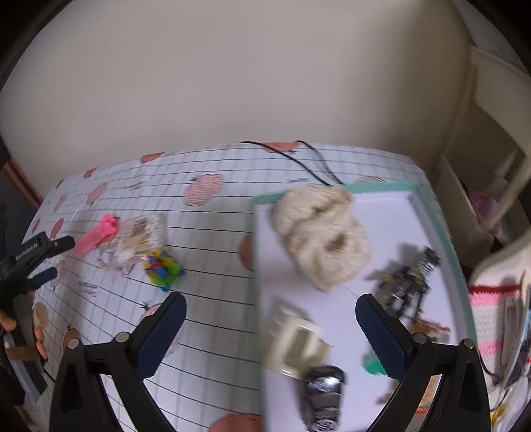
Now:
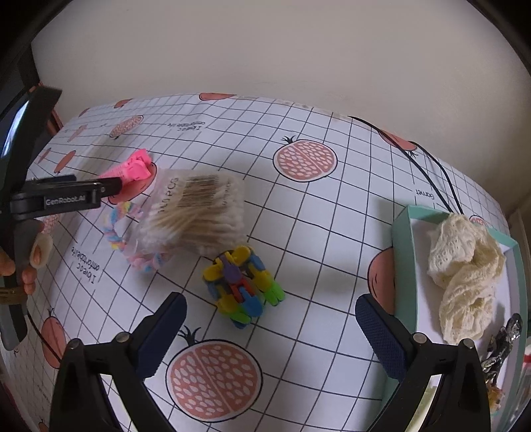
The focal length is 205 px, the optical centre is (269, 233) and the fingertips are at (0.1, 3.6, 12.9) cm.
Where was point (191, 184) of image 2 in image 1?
[136, 224]
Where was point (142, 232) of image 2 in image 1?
[116, 256]
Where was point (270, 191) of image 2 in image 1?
[180, 217]
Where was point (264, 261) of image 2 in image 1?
[175, 255]
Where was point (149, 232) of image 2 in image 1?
[119, 254]
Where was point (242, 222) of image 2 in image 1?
[161, 238]
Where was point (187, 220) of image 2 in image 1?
[136, 244]
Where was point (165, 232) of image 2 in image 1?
[126, 252]
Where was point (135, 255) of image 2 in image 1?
[114, 270]
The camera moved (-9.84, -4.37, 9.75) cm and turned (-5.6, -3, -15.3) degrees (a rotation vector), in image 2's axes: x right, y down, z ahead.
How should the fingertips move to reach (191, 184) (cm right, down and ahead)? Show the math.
Match in image 1: (136, 224)
Lens distortion: too large to triangulate
Depth by eye ≈ 14.4 cm
Right of the camera ≈ -5.9 cm
Down from the camera ≈ -3.7 cm
Offset = (right, down, depth) − fingertips = (-5.9, -3.7, 14.4) − (0.1, 3.6, 12.9) = (-6.0, -7.3, 1.5) cm
Would closing now pinch that exact spot? no
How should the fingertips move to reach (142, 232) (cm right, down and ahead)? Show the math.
Match in image 1: (116, 256)
Lens distortion: too large to triangulate
Depth by eye ≈ 12.5 cm
Right of the camera ≈ -9.0 cm
Down from the camera ≈ -0.1 cm
Offset = (right, down, depth) − fingertips = (-9.0, -0.1, 12.5) − (0.1, 3.6, 12.9) = (-9.1, -3.7, -0.4) cm
Would closing now pinch that exact spot? no
